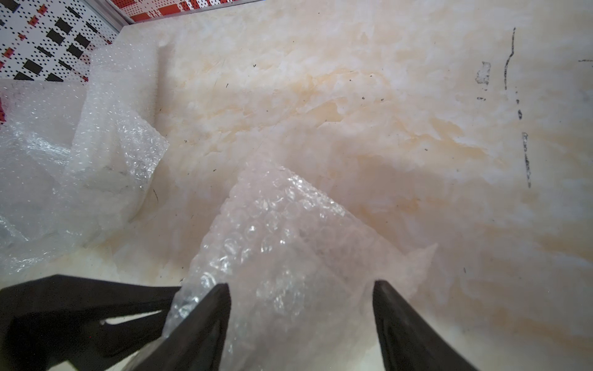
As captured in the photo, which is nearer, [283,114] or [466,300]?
[466,300]

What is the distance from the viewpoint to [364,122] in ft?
0.69

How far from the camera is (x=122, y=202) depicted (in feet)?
0.82

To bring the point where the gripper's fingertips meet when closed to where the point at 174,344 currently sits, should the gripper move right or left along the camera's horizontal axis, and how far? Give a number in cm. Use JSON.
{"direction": "left", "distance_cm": 3.8}

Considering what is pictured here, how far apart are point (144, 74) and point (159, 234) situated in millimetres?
248

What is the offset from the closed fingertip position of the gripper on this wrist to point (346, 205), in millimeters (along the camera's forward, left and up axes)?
(92, -42, 32)

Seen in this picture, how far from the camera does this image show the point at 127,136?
9.96 inches

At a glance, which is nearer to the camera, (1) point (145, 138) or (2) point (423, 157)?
(2) point (423, 157)

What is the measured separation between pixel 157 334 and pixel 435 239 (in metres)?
0.20

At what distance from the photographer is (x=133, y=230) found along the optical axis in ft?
0.89

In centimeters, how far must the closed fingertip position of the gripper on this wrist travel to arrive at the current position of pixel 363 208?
10.7

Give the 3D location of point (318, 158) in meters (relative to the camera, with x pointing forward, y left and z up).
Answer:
(0.212, -0.021, 0.023)

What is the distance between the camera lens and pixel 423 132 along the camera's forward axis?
0.19 meters

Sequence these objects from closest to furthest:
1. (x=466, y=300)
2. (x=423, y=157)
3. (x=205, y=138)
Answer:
(x=466, y=300) < (x=423, y=157) < (x=205, y=138)

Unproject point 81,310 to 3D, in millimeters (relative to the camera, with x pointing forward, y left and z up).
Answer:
(99, 104, -57)

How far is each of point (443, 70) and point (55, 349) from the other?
332mm

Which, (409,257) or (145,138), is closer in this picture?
(409,257)

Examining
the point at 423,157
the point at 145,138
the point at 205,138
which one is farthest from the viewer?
the point at 205,138

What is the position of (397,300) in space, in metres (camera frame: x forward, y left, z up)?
(0.080, -0.038, -0.043)

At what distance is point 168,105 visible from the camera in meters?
0.34

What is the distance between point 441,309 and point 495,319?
0.096 ft

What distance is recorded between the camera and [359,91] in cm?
22.4

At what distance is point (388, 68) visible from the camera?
0.726 ft

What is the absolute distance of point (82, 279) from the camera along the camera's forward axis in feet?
0.35

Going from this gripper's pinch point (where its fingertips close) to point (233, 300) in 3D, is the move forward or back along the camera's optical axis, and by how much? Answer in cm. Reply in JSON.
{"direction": "forward", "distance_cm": 4.5}

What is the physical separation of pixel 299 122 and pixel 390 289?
7.37 inches

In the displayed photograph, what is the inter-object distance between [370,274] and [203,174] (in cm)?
21.6
